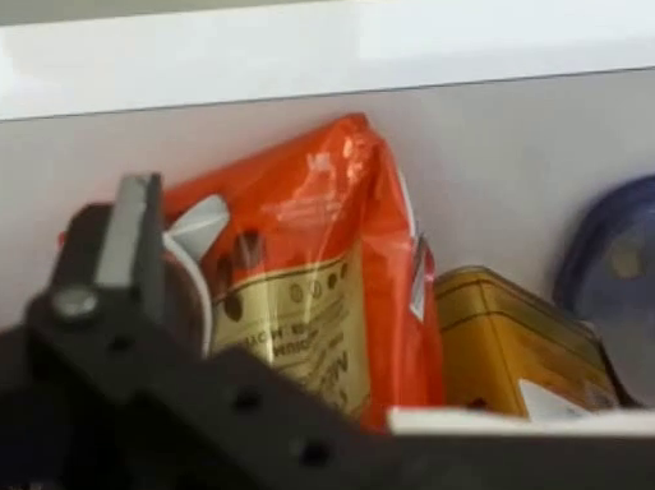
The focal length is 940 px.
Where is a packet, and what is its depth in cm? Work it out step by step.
Pixel: (303, 225)
Endpoints: (216, 322), (418, 250)
Apparent size = sqrt((418 - 216)**2 + (322 - 250)**2) = 214 px
Actual size ~ 5.3 cm
Depth = focal length * actual size / apparent size = 940 * 5.3 / 214 = 23.3 cm
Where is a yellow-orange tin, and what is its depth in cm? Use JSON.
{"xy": [520, 345], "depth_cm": 29.5}
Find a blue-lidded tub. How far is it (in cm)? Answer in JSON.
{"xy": [621, 274], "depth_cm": 28.9}
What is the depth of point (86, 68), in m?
0.265
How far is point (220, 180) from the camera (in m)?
0.263
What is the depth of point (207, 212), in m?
0.247
